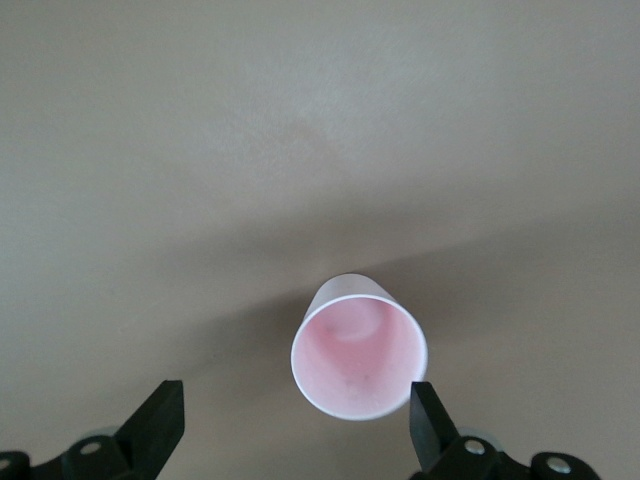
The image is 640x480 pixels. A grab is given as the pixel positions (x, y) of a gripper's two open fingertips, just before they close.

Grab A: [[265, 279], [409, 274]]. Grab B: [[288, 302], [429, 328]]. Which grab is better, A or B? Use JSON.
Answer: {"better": "B", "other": "slips"}

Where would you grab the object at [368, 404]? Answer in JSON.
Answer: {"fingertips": [[283, 352], [426, 323]]}

